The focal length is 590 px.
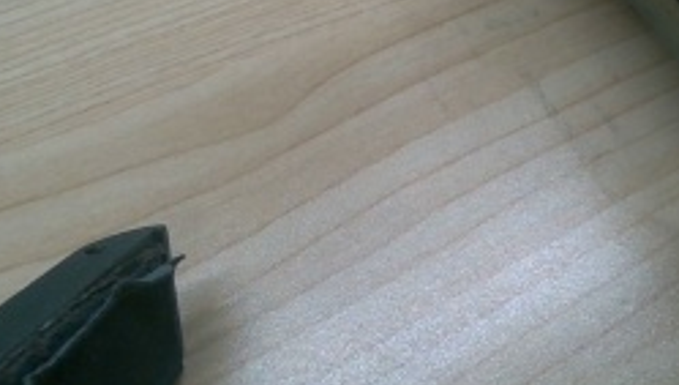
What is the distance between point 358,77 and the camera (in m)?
0.124

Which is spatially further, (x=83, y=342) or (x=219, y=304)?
(x=219, y=304)

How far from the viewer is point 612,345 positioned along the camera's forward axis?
0.305 ft

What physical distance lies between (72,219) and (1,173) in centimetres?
1.9

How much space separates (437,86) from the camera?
0.396ft

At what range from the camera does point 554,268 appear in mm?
100

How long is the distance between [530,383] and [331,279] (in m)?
0.038

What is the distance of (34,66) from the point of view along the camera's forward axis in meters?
0.134

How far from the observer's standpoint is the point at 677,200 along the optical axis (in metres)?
0.103

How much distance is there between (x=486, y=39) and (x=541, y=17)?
1.4 centimetres

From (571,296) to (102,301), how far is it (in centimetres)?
7.2

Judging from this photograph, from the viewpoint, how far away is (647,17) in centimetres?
12.1

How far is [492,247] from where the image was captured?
103mm

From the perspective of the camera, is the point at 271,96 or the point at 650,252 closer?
the point at 650,252

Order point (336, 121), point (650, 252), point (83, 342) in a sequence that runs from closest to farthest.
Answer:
point (83, 342) → point (650, 252) → point (336, 121)

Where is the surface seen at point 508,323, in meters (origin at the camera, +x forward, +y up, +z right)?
(0.096, -0.022, 0.029)

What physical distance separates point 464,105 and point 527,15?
0.028 meters

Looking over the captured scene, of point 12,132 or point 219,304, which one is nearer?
point 219,304

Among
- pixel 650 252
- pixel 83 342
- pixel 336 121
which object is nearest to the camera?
pixel 83 342

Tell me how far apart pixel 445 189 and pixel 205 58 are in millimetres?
59

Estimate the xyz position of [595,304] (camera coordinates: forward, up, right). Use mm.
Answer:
(96, -19, 44)

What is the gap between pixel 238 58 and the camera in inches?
5.09

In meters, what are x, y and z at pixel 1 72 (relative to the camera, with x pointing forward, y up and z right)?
(0.134, 0.025, -0.071)
